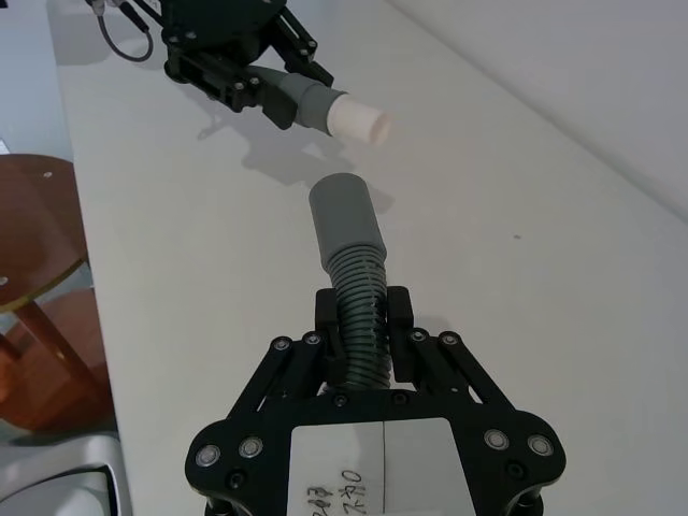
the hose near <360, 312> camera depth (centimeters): 16.2
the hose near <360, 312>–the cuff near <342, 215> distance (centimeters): 4.6
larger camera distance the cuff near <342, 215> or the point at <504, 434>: cuff near <342, 215>
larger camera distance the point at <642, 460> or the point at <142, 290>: point at <142, 290>
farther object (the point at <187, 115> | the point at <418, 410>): point at <187, 115>
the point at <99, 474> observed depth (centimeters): 57.4
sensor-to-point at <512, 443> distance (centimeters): 10.4
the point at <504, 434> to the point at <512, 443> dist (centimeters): 0.3
